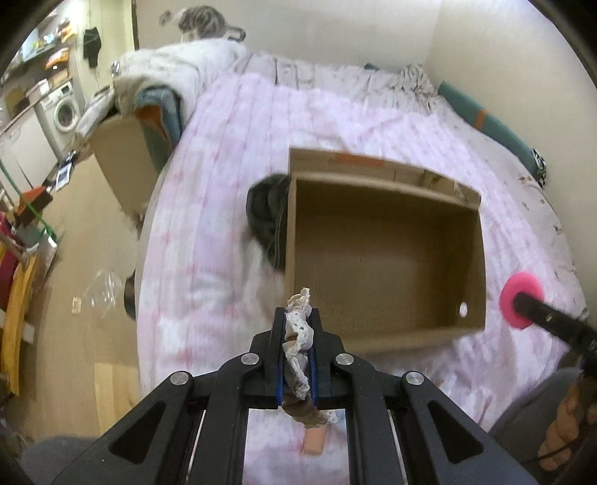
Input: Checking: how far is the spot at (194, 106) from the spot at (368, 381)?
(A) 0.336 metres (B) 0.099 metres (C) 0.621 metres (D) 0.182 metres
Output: C
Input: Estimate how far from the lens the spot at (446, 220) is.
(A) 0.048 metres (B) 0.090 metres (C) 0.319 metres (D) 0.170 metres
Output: C
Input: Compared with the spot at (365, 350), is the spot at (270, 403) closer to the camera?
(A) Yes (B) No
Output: A
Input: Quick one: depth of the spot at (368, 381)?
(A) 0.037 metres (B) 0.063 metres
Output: B
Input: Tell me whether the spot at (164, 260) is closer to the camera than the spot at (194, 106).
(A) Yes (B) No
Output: A
